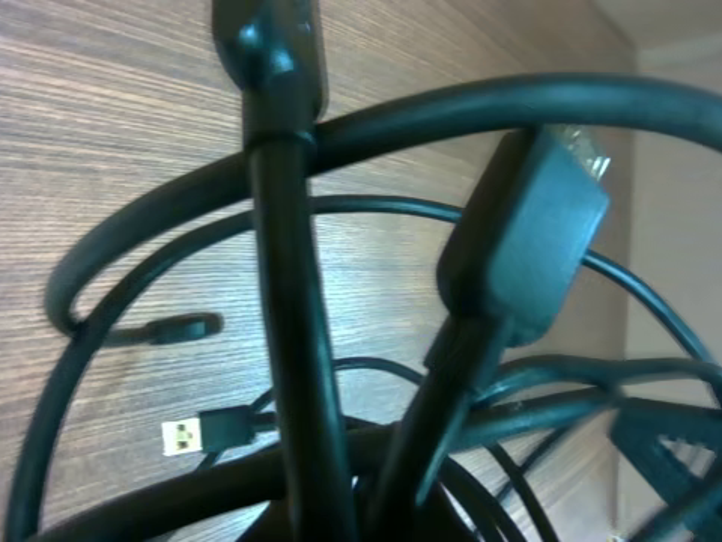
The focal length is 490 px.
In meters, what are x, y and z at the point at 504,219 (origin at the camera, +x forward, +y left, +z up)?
(0.079, -0.023, 0.008)

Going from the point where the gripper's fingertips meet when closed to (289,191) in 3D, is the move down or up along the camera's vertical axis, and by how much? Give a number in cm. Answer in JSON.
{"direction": "up", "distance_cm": 4.5}

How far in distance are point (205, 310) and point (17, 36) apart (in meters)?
0.148

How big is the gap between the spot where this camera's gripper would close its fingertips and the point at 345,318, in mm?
246

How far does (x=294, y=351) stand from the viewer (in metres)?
0.063

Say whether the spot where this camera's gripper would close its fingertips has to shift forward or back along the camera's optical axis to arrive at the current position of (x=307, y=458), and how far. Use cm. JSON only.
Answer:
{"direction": "back", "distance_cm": 3.7}

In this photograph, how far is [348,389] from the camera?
1.139ft

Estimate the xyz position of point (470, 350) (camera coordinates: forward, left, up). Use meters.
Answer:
(0.077, -0.017, -0.013)

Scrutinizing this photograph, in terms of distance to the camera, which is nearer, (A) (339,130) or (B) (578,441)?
(A) (339,130)

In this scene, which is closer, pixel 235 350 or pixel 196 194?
pixel 196 194

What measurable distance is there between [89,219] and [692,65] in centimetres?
84.1

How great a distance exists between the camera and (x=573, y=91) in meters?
0.073

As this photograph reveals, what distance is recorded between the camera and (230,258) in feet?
0.912

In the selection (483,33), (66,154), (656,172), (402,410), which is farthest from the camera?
(656,172)

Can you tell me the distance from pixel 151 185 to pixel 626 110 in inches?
8.87

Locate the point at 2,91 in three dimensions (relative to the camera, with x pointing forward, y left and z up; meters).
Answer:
(0.201, 0.148, 0.074)

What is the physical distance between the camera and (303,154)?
7.0 centimetres

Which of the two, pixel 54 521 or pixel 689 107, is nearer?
pixel 689 107

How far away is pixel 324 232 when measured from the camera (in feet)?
1.064

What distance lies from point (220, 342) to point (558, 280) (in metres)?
0.226

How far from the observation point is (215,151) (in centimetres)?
26.9

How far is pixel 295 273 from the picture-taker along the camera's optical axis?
6.5cm

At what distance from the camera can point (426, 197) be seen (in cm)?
39.9

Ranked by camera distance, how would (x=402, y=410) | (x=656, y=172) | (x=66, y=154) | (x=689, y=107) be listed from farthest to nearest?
1. (x=656, y=172)
2. (x=402, y=410)
3. (x=66, y=154)
4. (x=689, y=107)

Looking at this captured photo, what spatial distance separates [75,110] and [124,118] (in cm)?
2.1

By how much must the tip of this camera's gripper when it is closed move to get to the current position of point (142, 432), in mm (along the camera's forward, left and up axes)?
(152, 111, -48)

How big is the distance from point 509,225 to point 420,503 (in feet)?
0.145
